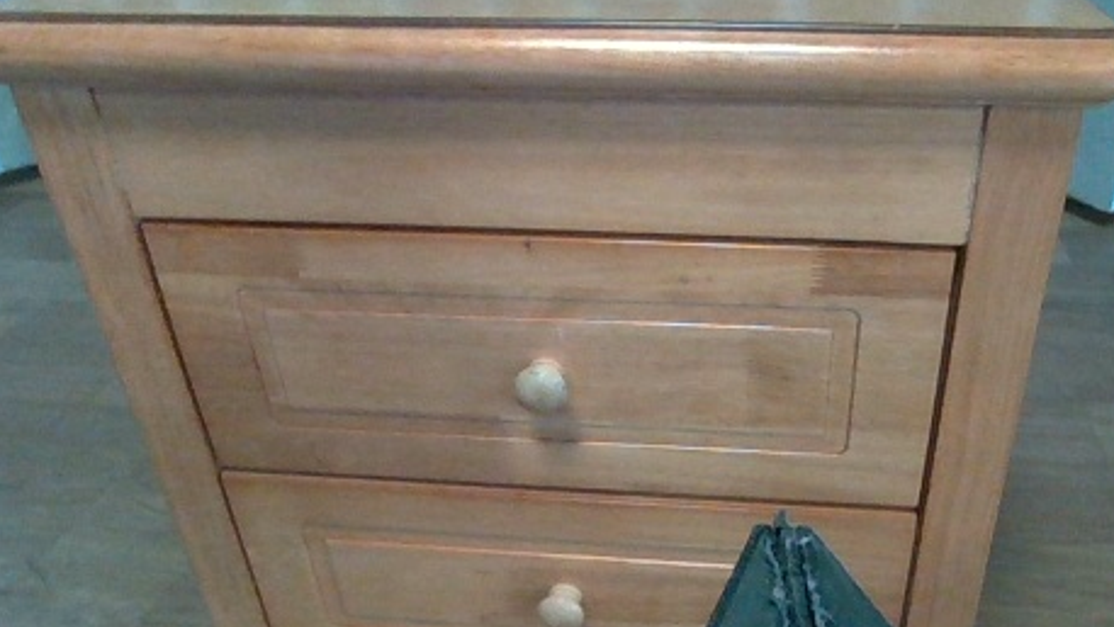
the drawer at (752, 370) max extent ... 36.9 cm.
